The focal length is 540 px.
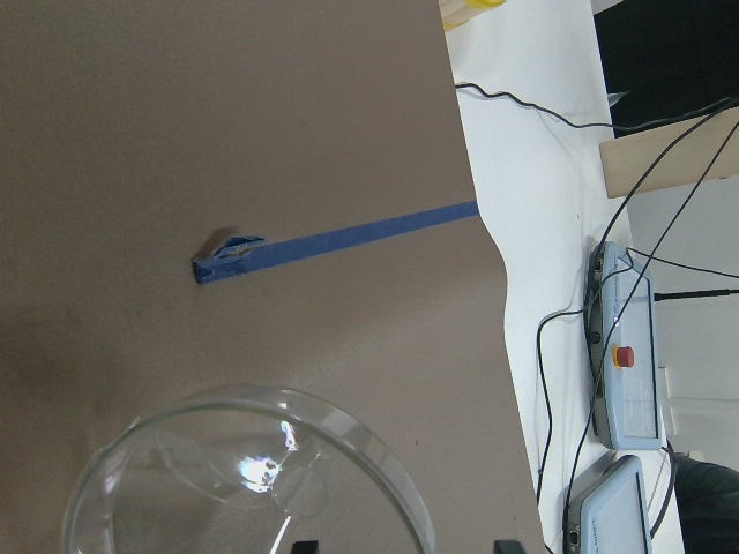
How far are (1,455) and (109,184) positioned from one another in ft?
0.308

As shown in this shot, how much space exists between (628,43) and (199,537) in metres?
1.316

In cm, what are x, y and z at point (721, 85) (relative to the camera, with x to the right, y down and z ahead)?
(71.6, -39.4, 108.6)

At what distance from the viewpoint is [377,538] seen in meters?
0.267

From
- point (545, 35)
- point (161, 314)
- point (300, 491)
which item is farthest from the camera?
point (545, 35)

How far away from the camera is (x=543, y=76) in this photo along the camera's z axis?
74.1cm

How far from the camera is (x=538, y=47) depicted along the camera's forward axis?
0.738 m

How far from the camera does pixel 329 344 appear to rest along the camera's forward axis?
260mm

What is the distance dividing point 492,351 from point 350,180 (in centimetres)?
16.2

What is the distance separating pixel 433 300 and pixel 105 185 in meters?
0.194

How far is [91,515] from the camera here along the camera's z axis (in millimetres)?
177

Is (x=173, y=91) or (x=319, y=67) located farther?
(x=319, y=67)

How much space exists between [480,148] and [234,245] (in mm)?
437

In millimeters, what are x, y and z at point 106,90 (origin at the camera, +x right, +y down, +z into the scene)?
(-95, -68, 193)

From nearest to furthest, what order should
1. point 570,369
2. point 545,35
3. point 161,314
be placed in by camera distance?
1. point 161,314
2. point 570,369
3. point 545,35

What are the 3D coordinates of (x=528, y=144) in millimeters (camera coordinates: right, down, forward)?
(202, -171, 683)

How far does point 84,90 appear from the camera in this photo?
0.188 m

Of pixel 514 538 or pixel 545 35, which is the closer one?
pixel 514 538

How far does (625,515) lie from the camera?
72.9 cm

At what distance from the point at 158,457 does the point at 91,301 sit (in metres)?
0.061

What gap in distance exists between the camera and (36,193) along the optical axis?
0.174 metres

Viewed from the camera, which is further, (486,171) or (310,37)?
(486,171)

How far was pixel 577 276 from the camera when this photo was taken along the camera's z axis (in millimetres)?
758
